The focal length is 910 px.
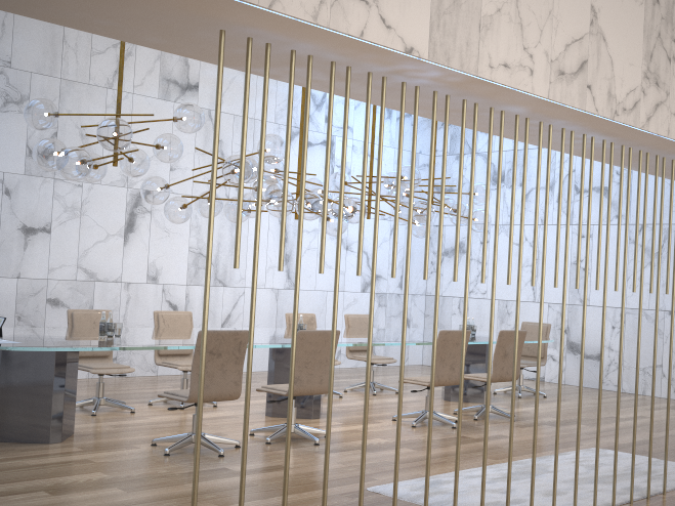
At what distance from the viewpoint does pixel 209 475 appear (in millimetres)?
6530

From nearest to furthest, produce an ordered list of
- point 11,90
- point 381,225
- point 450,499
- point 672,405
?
1. point 450,499
2. point 11,90
3. point 672,405
4. point 381,225

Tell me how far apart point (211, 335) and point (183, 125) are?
7.14 feet

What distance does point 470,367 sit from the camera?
36.9ft

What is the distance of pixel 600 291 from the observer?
1358 cm

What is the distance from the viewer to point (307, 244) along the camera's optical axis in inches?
563

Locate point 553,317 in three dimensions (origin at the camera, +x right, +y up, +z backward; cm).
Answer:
(342, -101, -1418)

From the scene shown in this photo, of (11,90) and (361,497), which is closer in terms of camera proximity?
(361,497)

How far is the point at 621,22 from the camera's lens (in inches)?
214

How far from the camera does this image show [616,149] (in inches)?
255

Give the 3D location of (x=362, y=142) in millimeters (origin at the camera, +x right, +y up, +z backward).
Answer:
(412, 1824, -15072)

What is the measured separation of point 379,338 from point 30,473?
14.0 ft

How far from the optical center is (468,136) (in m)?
15.7

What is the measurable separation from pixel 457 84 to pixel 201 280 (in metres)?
8.73

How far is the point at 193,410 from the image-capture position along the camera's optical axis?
31.5ft

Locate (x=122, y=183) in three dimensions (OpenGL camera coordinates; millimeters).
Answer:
(-2813, 906, -12146)

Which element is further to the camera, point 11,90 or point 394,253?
point 11,90

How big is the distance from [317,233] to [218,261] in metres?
1.91

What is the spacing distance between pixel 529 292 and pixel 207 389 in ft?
27.6

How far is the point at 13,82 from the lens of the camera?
11.2m

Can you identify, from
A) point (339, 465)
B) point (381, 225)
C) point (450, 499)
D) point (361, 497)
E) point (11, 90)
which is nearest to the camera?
point (361, 497)

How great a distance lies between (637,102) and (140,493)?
159 inches

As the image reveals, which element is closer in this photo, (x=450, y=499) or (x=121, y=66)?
(x=450, y=499)
